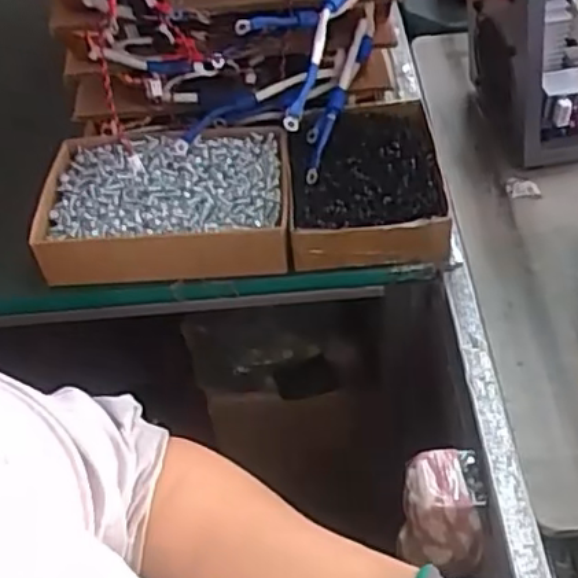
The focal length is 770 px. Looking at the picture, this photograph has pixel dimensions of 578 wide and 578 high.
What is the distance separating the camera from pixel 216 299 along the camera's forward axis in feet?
2.219

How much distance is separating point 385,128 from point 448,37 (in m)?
0.230

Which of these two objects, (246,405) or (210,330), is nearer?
(210,330)

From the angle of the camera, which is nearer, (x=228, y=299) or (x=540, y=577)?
(x=540, y=577)

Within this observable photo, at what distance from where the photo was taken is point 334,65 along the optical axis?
0.716 m

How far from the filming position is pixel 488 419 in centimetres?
53.4

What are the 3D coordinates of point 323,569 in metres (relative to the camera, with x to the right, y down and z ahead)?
(0.017, 0.141, 0.390)

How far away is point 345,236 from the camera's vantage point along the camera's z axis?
24.19 inches

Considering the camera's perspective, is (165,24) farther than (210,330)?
No

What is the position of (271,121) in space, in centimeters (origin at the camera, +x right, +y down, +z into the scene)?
(-1.6, -15.2, 70.2)

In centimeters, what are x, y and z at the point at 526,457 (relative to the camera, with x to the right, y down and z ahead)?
(15.9, 11.3, 51.8)

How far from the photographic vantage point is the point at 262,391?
3.287 feet

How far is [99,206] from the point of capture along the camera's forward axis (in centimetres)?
66.7

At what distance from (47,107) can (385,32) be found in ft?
1.958

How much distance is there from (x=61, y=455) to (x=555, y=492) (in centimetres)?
31.5

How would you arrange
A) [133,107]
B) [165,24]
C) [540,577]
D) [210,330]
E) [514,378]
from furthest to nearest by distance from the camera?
[210,330], [133,107], [165,24], [514,378], [540,577]

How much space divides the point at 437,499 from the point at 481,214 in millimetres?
278

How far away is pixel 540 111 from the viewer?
693 mm

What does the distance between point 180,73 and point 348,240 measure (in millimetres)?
228

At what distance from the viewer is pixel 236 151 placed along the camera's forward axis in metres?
0.694

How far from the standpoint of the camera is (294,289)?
2.165 feet

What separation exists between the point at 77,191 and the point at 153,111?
11.2cm

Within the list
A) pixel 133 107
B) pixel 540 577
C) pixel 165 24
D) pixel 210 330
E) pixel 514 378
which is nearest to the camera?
pixel 540 577
